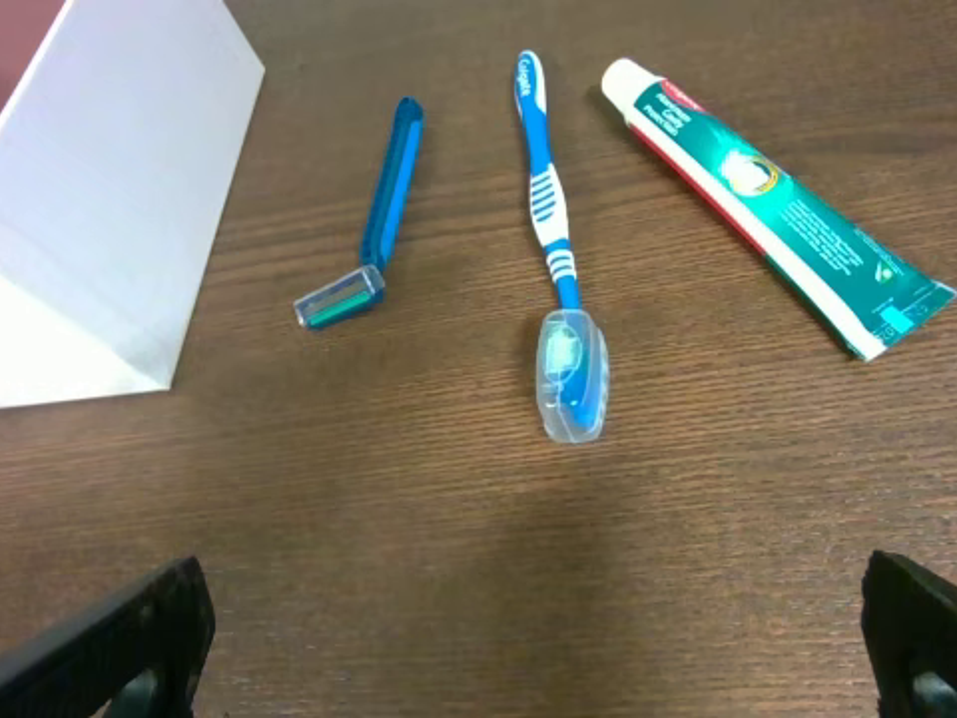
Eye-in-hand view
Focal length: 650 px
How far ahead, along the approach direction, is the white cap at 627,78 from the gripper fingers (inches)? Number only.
7.6
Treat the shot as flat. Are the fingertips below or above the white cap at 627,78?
below
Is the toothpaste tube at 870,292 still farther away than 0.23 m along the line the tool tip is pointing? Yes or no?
no
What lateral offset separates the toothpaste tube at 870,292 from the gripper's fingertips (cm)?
10.3 to the right
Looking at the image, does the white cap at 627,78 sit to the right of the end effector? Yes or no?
yes
